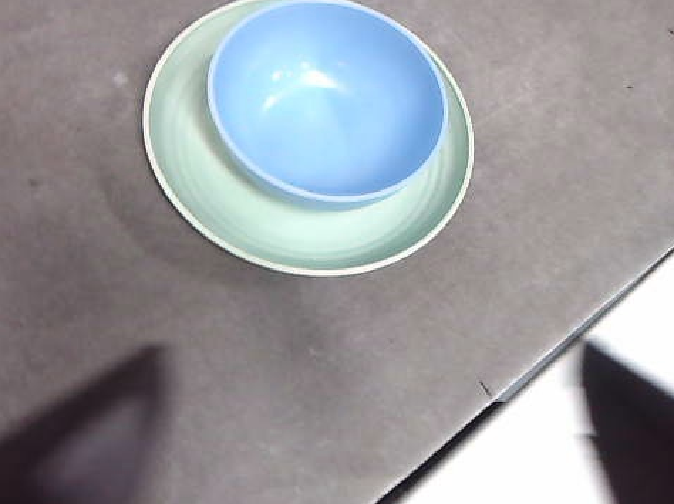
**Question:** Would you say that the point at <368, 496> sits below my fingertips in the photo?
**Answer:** yes

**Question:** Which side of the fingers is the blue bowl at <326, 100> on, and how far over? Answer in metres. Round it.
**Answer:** 0.03 left

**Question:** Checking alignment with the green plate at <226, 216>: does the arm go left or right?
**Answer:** left

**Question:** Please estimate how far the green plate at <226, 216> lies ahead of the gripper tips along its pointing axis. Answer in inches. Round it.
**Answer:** 10

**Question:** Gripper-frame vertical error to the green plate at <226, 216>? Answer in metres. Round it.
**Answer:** 0.07 down

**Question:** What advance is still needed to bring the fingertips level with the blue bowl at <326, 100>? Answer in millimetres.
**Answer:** 315

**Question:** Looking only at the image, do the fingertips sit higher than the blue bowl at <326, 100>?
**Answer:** no

